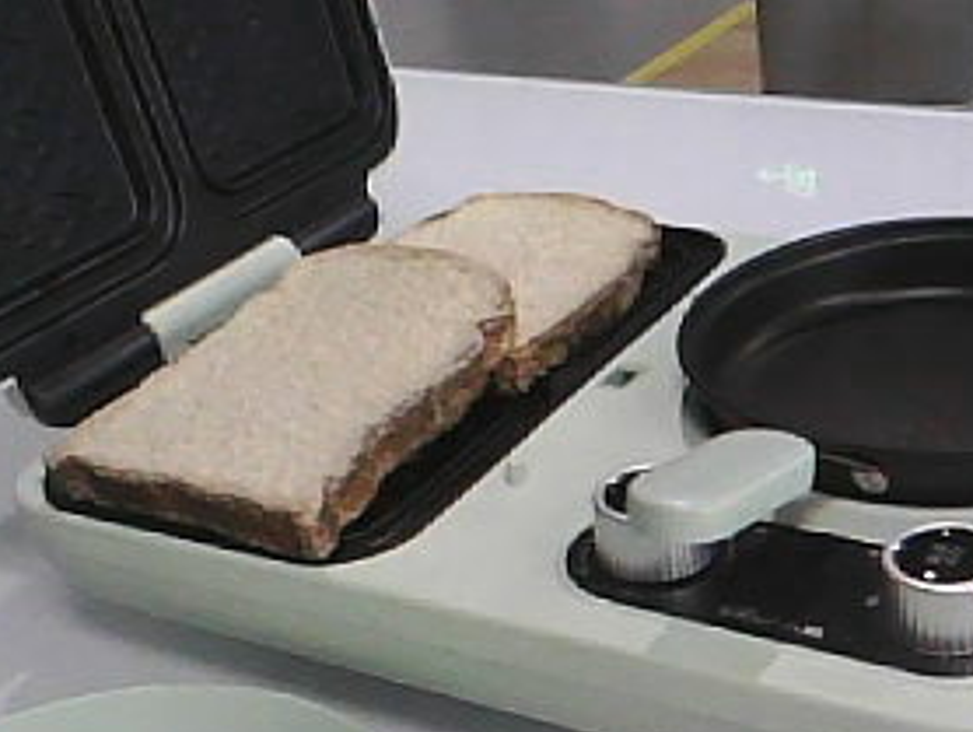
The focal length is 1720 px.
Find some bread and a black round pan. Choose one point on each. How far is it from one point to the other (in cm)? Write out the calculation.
Bread: pixel (267, 436), depth ≈ 50.6 cm
Black round pan: pixel (967, 362), depth ≈ 56.1 cm
Difference across the image ≈ 21.7 cm
Depth difference = 56.1 - 50.6 = 5.5 cm
Distance = sqrt(difference across the image^2 + depth difference^2) = sqrt(21.7^2 + 5.5^2) = 22.4 cm
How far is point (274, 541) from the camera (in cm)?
48.2
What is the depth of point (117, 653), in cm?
56.0
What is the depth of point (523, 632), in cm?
45.1
